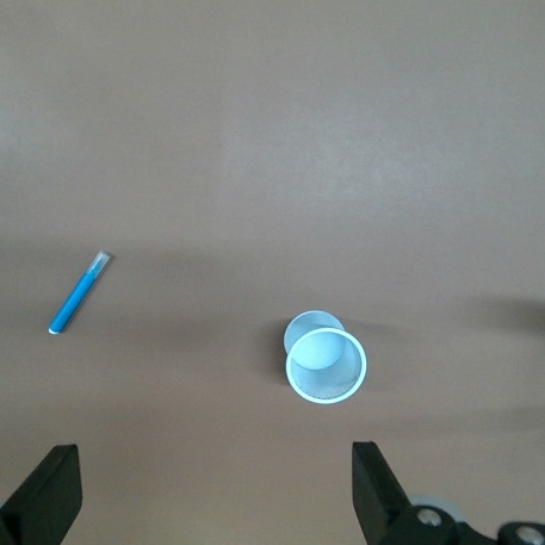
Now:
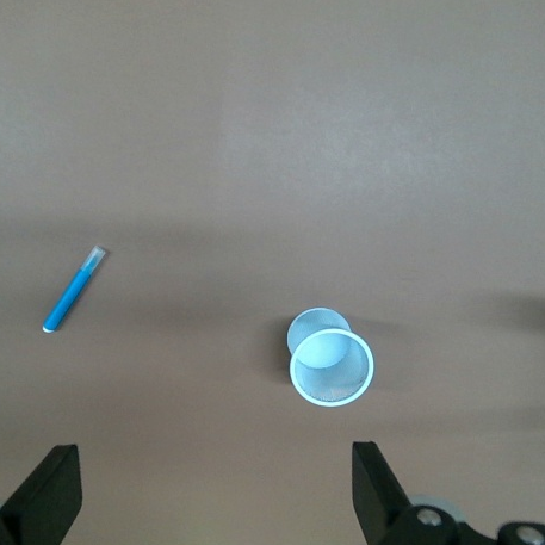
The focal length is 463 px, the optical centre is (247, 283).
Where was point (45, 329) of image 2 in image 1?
[51, 331]
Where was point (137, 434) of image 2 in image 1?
[138, 435]
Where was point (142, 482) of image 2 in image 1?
[143, 482]
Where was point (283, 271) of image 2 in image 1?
[280, 275]
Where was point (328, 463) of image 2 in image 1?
[324, 463]
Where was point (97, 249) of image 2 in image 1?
[102, 254]
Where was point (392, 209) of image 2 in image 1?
[384, 215]
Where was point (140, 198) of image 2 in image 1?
[143, 205]
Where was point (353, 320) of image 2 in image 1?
[347, 322]
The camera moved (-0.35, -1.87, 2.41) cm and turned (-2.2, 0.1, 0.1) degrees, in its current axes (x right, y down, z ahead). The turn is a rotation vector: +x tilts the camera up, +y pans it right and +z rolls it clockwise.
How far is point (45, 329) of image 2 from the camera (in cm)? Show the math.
In image 1: (51, 331)
Lens distortion: small
Without the rotation = (51, 331) rotated by (2.2, -0.1, -0.1) degrees = (51, 313)
Shift in y = 313 - 329 = -16 px
Pixels from centre = 313 - 283 = 30 px
Depth = (focal length · move down - pixels from centre · move ahead) / shift = (463 · (-1.87) - 30 · 2.41) / (-16) = (-865.81 - 72.3) / (-16) = -938.11 / (-16) = 58.6 cm
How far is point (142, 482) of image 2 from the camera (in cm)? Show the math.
In image 1: (143, 482)
Lens distortion: small
Without the rotation = (143, 482) rotated by (2.2, -0.1, -0.1) degrees = (144, 462)
Shift in y = 462 - 482 = -20 px
Pixels from centre = 462 - 283 = 179 px
Depth = (focal length · move down - pixels from centre · move ahead) / shift = (463 · (-1.87) - 179 · 2.41) / (-20) = (-865.81 - 431.39) / (-20) = -1297.2 / (-20) = 64.9 cm
